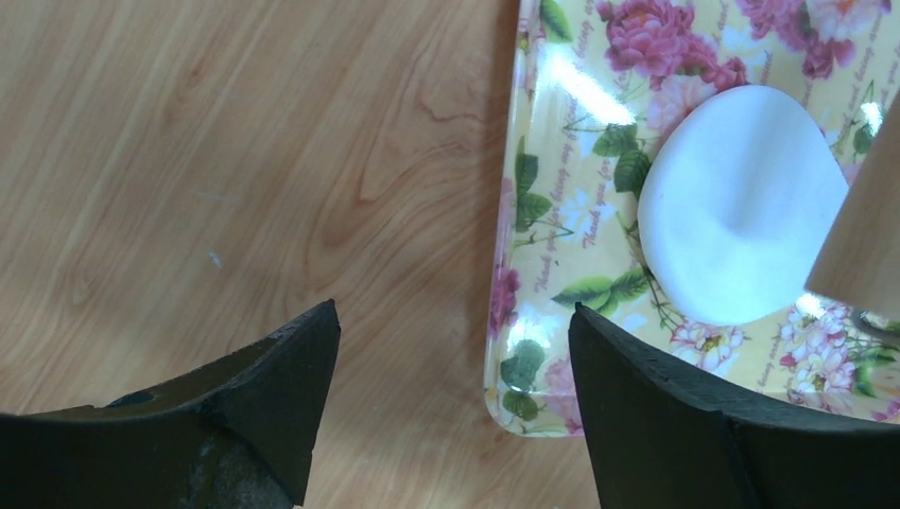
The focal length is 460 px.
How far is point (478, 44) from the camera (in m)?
0.162
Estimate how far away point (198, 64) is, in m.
0.150
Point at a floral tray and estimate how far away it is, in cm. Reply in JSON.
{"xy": [626, 60], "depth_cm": 16.8}
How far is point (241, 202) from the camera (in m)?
0.163
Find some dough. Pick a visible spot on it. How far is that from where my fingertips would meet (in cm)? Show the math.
Where the fingertips would meet: at (453, 313), depth: about 14.9 cm
Dough: at (745, 188), depth: about 17.9 cm
Ahead = object depth - fingertip depth = 17.9 - 14.9 = 3.0 cm
Right of the fingertips: about 11.4 cm
Down from the fingertips: about -4.6 cm
Distance = sqrt(ahead^2 + right^2 + down^2) = sqrt(3.0^2 + 11.4^2 + (-4.6)^2) = 12.7 cm
